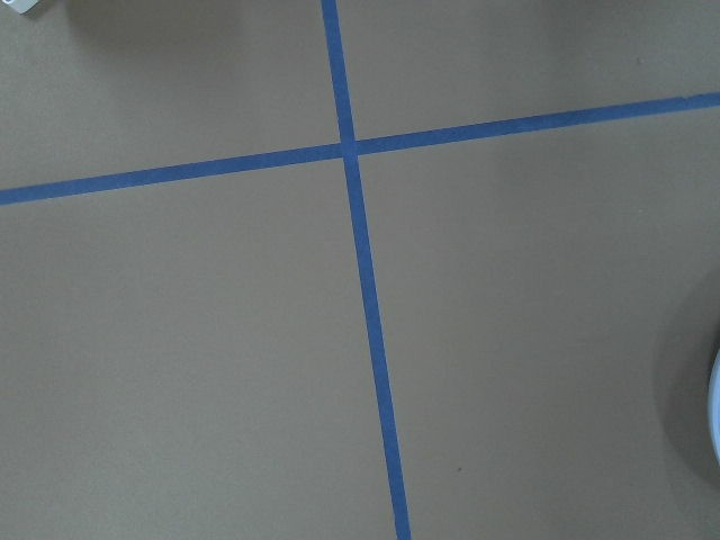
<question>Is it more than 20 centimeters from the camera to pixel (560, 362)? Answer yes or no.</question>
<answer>yes</answer>
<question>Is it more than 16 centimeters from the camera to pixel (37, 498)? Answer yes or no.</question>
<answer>yes</answer>
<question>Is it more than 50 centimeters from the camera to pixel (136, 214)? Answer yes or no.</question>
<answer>no</answer>
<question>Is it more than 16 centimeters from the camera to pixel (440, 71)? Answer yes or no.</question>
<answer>yes</answer>
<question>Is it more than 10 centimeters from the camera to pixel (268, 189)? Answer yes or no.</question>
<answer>yes</answer>
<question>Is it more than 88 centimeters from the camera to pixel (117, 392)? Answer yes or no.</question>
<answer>no</answer>
